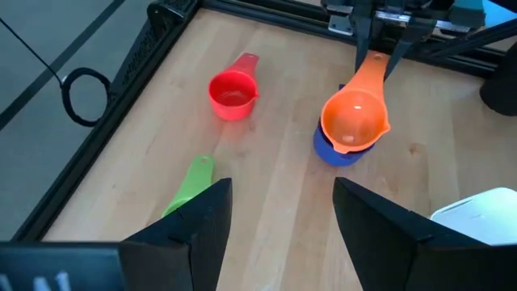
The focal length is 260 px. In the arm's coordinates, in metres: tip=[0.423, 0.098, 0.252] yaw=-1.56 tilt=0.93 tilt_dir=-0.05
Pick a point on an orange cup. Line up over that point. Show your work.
Orange cup: pixel (354, 112)
Where the gripper would land: (254, 276)
Gap right in the picture ≈ 0.123 m
Gap up in the picture ≈ 0.182 m
Picture right, in the arm's axes = (cos(yaw), sin(yaw)) = (cos(-1.56), sin(-1.56)) = (0.011, -1.000)
Picture up, in the arm's axes = (-sin(yaw), cos(yaw)) = (1.000, 0.011)
Move = gap right · picture right + gap up · picture up = 0.123 · (0.011, -1.000) + 0.182 · (1.000, 0.011) = (0.183, -0.121) m
Goal = tip + move = (0.423, 0.098) + (0.183, -0.121) = (0.606, -0.023) m
Length of the move = √(0.183² + (-0.121)²) = 0.219 m
Lined up to begin with (within 0.02 m)? 0.219 ≥ 0.02, so no
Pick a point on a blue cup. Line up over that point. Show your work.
Blue cup: pixel (336, 158)
Where the gripper would land: (254, 276)
Gap right in the picture ≈ 0.110 m
Gap up in the picture ≈ 0.142 m
Picture right, in the arm's axes = (cos(yaw), sin(yaw)) = (cos(-1.56), sin(-1.56)) = (0.011, -1.000)
Picture up, in the arm's axes = (-sin(yaw), cos(yaw)) = (1.000, 0.011)
Move = gap right · picture right + gap up · picture up = 0.110 · (0.011, -1.000) + 0.142 · (1.000, 0.011) = (0.143, -0.108) m
Goal = tip + move = (0.423, 0.098) + (0.143, -0.108) = (0.566, -0.010) m
Length of the move = √(0.143² + (-0.108)²) = 0.179 m
Lined up to begin with (within 0.02 m)? 0.179 ≥ 0.02, so no
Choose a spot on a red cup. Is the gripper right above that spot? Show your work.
Red cup: pixel (232, 87)
Where the gripper would land: (254, 276)
Gap right in the picture ≈ -0.043 m
Gap up in the picture ≈ 0.280 m
Picture right, in the arm's axes = (cos(yaw), sin(yaw)) = (cos(-1.56), sin(-1.56)) = (0.011, -1.000)
Picture up, in the arm's axes = (-sin(yaw), cos(yaw)) = (1.000, 0.011)
Move = gap right · picture right + gap up · picture up = -0.043 · (0.011, -1.000) + 0.280 · (1.000, 0.011) = (0.280, 0.046) m
Goal = tip + move = (0.423, 0.098) + (0.280, 0.046) = (0.703, 0.144) m
Length of the move = √(0.280² + 0.046²) = 0.284 m
Lined up (within 0.02 m)? 0.284 ≥ 0.02, so no
